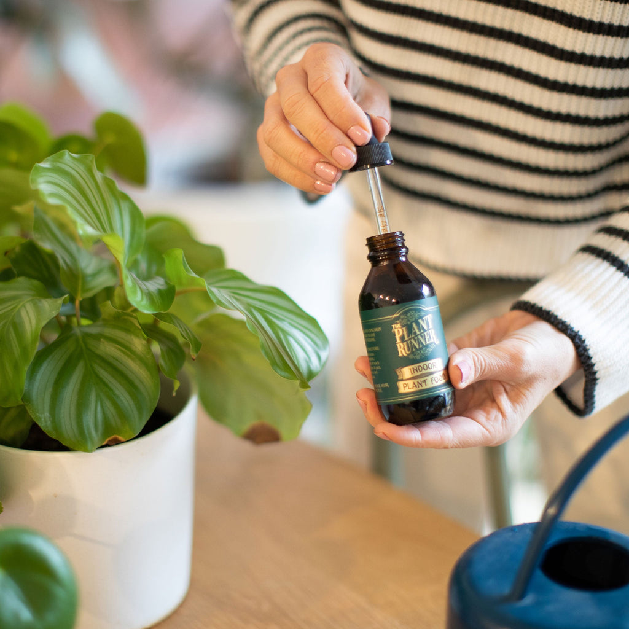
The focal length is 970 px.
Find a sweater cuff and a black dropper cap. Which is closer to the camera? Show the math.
Sweater cuff: pixel (582, 377), depth ≈ 60.6 cm
Black dropper cap: pixel (372, 155), depth ≈ 54.5 cm
Compare the depths: 54.5 < 60.6
Closer: black dropper cap
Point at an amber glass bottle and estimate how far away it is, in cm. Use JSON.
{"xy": [403, 335], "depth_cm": 51.1}
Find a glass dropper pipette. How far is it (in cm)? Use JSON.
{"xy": [371, 164], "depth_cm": 54.7}
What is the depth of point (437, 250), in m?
0.820
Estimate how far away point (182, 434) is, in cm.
55.8
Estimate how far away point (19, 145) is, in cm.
62.2
